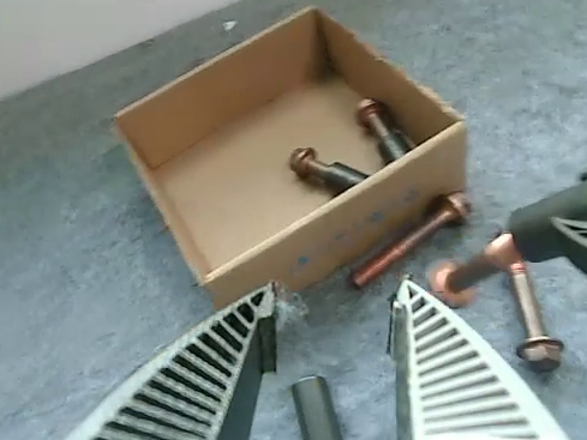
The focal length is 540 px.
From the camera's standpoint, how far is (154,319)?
0.308 meters

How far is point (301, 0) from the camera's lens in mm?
427

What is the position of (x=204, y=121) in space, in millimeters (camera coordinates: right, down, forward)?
(-59, -66, 362)

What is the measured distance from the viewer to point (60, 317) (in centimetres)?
32.7

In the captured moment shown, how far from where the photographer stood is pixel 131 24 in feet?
1.496

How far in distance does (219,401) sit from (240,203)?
24.1 centimetres

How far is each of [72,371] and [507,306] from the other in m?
0.232

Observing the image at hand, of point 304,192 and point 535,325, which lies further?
point 304,192

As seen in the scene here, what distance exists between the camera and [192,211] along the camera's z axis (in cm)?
33.6

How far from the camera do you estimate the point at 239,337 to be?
4.35 inches

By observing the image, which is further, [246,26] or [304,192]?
[246,26]

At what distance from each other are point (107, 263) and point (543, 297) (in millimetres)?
249

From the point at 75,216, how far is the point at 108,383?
0.128 metres

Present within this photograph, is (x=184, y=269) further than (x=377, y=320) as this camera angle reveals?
Yes

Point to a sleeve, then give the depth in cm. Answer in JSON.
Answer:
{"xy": [316, 416], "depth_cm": 23.9}

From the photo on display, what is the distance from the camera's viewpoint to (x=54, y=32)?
17.45 inches

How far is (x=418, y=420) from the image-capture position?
0.082 metres

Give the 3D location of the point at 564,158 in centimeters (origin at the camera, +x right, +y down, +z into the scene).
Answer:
(14.7, -3.3, 29.1)
